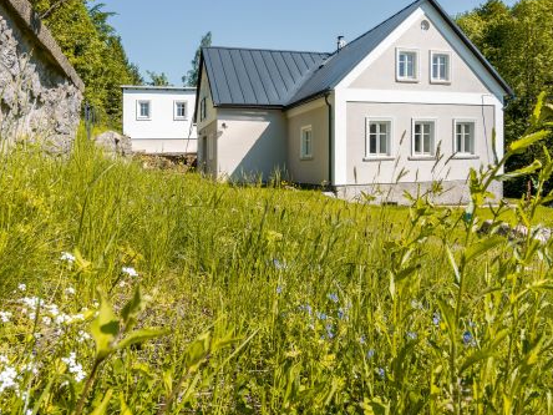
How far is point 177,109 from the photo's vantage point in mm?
31260

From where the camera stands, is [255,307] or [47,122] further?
[47,122]

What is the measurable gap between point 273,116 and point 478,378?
1697cm

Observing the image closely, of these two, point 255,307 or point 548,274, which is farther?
point 255,307

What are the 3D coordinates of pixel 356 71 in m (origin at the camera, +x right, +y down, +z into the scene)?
(2.66, -4.52, 14.40)

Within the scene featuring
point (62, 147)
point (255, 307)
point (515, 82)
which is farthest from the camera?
point (515, 82)

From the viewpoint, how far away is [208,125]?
64.4 feet

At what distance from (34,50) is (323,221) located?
2.88m

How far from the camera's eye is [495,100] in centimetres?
1553

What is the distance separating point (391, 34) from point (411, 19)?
2.93ft

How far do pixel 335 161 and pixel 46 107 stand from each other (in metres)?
10.8

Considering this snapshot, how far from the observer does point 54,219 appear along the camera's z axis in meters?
2.12

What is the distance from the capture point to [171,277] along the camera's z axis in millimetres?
2215

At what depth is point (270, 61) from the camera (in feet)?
63.9

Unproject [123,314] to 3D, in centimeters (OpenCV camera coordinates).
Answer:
(-15, 11, 45)

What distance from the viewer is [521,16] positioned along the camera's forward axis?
28867mm

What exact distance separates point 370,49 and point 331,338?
14402 millimetres

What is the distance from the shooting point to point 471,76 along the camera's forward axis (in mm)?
15594

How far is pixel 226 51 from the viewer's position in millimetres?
19295

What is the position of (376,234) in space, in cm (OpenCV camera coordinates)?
(52, 14, 230)

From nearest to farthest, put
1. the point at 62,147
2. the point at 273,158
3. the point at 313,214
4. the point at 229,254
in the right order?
the point at 229,254 < the point at 313,214 < the point at 62,147 < the point at 273,158

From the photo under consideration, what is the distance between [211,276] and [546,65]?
98.2 feet

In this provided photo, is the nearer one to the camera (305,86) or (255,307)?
(255,307)
